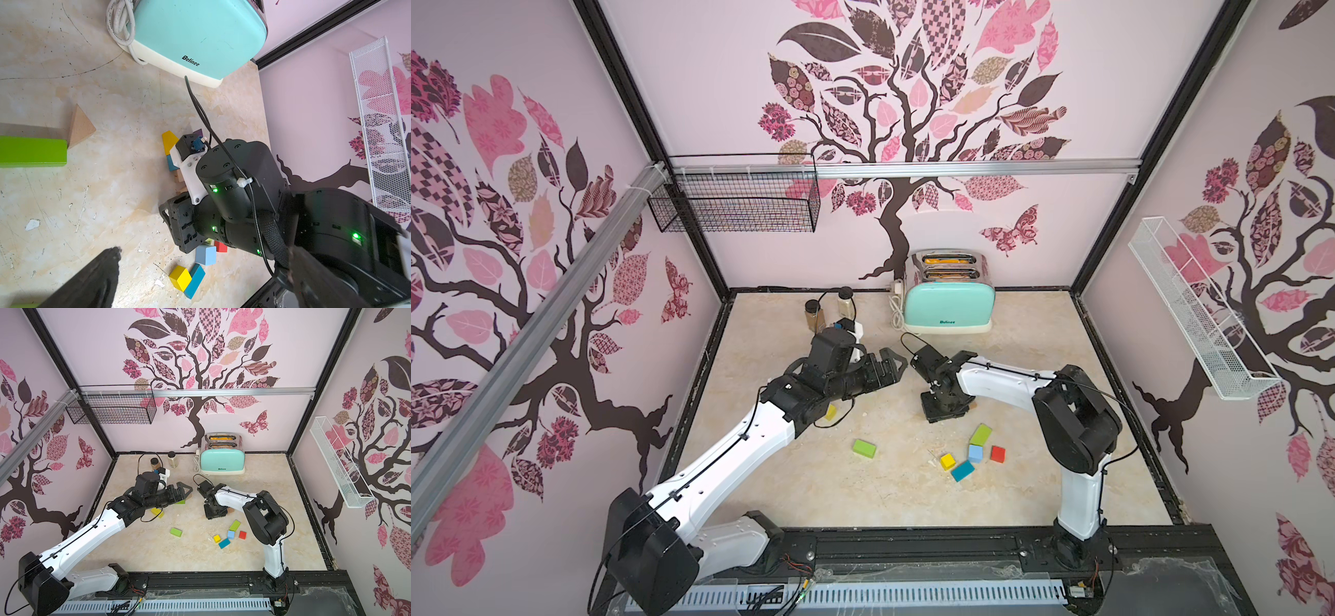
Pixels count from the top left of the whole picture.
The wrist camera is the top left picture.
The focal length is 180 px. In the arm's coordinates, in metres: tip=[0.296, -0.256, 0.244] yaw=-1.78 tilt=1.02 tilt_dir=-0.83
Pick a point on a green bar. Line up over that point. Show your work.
Green bar: pixel (30, 151)
Going straight down, the gripper lands at: (88, 232)
Offset right in the picture: about -0.078 m
Offset up in the picture: about 0.085 m
Picture right, in the arm's axes = (cos(yaw), sin(yaw)) = (cos(-1.78), sin(-1.78)) = (-0.208, -0.978)
Picture up, in the arm's axes = (-sin(yaw), cos(yaw)) = (0.978, -0.208)
Move = offset right * picture right + offset up * picture up = -0.078 * (-0.208, -0.978) + 0.085 * (0.978, -0.208) = (0.099, 0.059) m
Goal = tip + move = (0.296, -0.256) + (0.099, 0.059) = (0.395, -0.197) m
Length of the move = sqrt(0.099^2 + 0.059^2) = 0.115 m
Already lined up (within 0.02 m)? 0.115 >= 0.02, so no
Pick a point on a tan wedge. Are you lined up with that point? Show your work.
Tan wedge: pixel (81, 130)
Going straight down, the gripper lands at: (88, 232)
Offset right in the picture: about -0.035 m
Offset up in the picture: about 0.123 m
Picture right, in the arm's axes = (cos(yaw), sin(yaw)) = (cos(-1.78), sin(-1.78)) = (-0.208, -0.978)
Picture up, in the arm's axes = (-sin(yaw), cos(yaw)) = (0.978, -0.208)
Move = offset right * picture right + offset up * picture up = -0.035 * (-0.208, -0.978) + 0.123 * (0.978, -0.208) = (0.128, 0.009) m
Goal = tip + move = (0.296, -0.256) + (0.128, 0.009) = (0.424, -0.247) m
Length of the move = sqrt(0.128^2 + 0.009^2) = 0.128 m
Lined up (within 0.02 m)? 0.128 >= 0.02, so no
